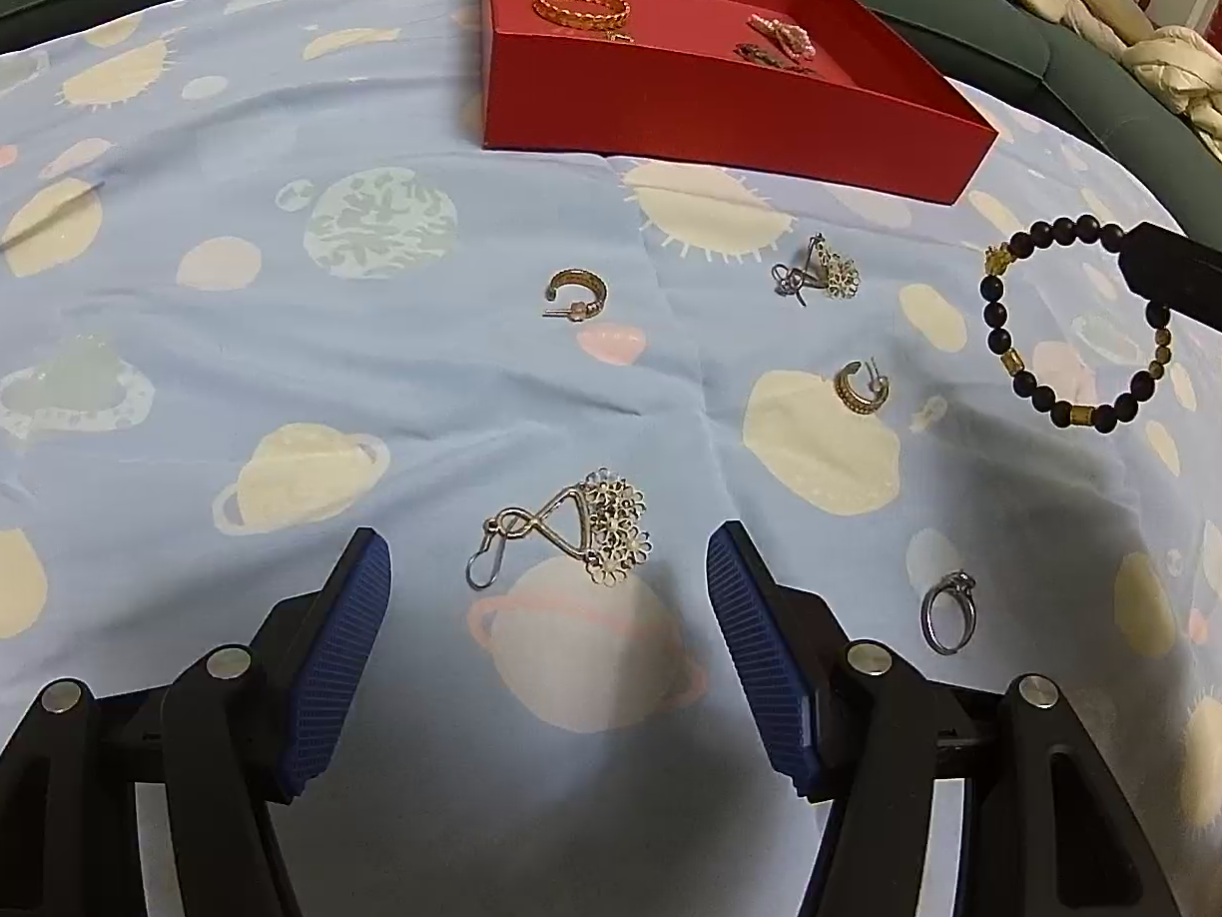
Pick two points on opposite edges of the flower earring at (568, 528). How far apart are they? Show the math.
True size ≈ 3.7 cm
Endpoints: (482, 531), (639, 526)
Apparent size = √((639 - 482)² + (531 - 526)²) = 157 px
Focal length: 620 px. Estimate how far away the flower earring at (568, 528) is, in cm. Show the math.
Depth = focal length × true size / apparent size = 620 × 3.7 / 157 = 14.6 cm
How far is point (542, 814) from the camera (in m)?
0.103
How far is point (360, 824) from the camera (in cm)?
9.6
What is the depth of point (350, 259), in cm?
18.2
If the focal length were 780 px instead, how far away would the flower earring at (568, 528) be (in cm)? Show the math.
Depth = focal length × true size / apparent size = 780 × 3.7 / 157 = 18.4 cm
